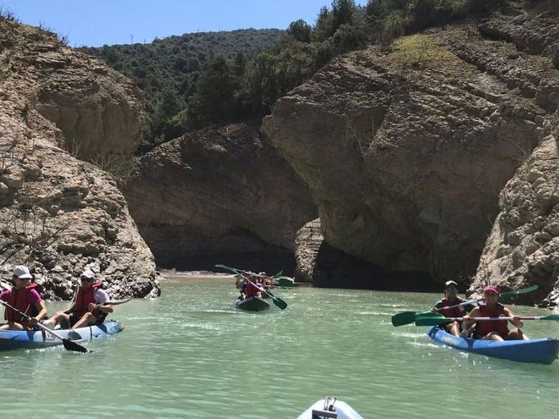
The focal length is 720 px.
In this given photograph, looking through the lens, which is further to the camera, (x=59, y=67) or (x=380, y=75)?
(x=380, y=75)

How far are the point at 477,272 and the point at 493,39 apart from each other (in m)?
12.2

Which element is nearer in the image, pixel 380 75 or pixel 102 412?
pixel 102 412

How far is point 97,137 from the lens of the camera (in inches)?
1014

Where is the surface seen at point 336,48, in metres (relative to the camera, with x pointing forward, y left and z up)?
(41.03, -3.24, 9.13)

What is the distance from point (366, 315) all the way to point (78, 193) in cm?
840

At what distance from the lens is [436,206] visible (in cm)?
2800

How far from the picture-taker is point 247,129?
45.0 meters

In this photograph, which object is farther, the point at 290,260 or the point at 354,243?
the point at 290,260

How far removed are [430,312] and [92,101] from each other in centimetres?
1612

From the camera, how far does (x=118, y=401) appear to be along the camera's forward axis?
6716 mm

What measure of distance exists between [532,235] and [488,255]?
2.19 metres

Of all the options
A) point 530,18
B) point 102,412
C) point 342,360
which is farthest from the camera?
point 530,18

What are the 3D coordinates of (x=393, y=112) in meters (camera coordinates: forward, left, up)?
(28.89, -4.53, 3.88)

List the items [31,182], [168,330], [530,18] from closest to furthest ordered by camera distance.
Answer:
1. [168,330]
2. [31,182]
3. [530,18]

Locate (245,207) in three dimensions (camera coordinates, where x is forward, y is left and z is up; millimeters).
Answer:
(43981, 2102, 104)

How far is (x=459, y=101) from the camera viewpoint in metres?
27.7

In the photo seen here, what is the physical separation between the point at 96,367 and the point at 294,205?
35589mm

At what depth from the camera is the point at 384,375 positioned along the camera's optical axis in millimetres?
8651

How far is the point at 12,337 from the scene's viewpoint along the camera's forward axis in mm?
9505

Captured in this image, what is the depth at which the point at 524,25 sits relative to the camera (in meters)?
29.7

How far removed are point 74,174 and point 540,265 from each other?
12.9 metres

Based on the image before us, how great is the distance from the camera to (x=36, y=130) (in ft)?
71.2
